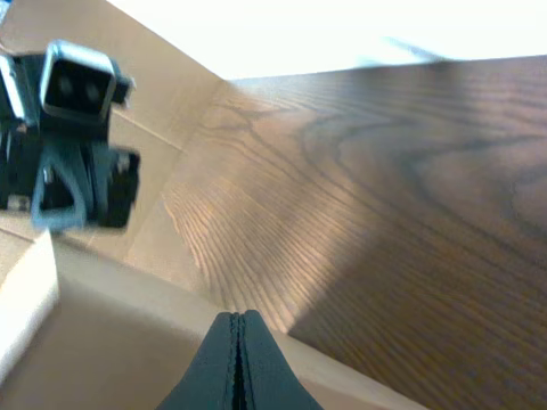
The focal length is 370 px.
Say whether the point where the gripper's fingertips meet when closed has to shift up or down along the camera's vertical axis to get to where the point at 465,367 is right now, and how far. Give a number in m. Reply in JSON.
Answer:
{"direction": "down", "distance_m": 0.063}

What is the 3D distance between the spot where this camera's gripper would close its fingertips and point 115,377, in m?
0.042

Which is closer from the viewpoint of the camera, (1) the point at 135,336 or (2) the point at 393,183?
(1) the point at 135,336

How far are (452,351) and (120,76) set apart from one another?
0.948 feet

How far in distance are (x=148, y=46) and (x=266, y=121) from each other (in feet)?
1.454

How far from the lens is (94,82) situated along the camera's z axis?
0.247 meters

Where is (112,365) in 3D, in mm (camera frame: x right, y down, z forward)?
(-47, 47, 103)

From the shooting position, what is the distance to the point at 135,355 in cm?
10.5

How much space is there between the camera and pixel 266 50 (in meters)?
0.571

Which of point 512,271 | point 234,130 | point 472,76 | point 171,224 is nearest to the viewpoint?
point 512,271

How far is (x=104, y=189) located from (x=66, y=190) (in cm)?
2.4

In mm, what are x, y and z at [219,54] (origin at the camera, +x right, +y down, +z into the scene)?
(-110, -306, 738)

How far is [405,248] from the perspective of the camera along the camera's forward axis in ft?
0.979

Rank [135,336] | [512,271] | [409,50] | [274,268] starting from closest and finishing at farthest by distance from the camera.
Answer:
1. [135,336]
2. [512,271]
3. [409,50]
4. [274,268]

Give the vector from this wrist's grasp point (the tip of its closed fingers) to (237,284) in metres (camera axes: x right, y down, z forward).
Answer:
(-0.038, 0.067, 0.377)

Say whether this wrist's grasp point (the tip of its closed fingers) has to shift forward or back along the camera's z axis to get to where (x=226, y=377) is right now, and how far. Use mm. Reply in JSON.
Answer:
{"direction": "back", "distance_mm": 28}

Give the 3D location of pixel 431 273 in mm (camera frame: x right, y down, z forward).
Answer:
(111, 49, 273)

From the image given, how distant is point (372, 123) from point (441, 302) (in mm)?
201

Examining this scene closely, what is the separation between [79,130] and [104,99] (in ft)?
0.098

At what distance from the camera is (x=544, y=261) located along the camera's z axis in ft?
0.731

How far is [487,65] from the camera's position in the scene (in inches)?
12.15

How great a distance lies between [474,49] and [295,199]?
226 millimetres

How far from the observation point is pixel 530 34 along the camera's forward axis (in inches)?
10.52

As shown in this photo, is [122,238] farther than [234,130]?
Yes

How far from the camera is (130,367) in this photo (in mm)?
105

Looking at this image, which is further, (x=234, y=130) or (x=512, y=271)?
(x=234, y=130)

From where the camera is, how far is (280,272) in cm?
41.0
